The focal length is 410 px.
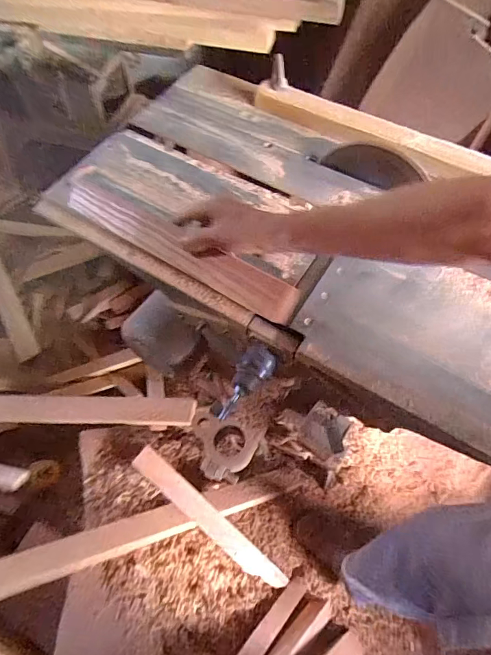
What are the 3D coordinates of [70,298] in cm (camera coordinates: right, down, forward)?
(-60.9, -10.2, 144.6)

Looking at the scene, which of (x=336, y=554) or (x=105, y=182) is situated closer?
(x=105, y=182)

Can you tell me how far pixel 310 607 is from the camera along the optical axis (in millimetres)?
980

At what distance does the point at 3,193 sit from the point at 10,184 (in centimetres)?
5.4

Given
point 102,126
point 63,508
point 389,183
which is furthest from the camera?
point 102,126

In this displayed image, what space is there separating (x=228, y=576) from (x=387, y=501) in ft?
1.457

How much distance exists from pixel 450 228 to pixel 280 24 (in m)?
0.923

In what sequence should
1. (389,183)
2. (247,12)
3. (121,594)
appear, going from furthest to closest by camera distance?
1. (247,12)
2. (121,594)
3. (389,183)

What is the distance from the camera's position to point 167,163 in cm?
78.6

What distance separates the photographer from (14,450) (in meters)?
1.134

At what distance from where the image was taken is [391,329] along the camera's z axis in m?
0.601

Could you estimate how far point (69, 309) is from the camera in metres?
1.431

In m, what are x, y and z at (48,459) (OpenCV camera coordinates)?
(-0.556, 0.372, 1.168)

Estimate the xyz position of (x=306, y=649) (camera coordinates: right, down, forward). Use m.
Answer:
(0.136, 0.720, 0.927)

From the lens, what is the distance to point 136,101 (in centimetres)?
154.0

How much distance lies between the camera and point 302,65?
1.176 meters

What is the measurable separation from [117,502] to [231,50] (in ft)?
3.799

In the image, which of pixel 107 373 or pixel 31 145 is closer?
pixel 107 373

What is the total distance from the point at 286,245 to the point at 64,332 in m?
1.141

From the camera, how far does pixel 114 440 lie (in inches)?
41.50

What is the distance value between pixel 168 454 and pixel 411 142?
864 millimetres

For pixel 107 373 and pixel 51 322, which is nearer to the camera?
pixel 107 373

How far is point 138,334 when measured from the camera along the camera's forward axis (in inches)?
32.26
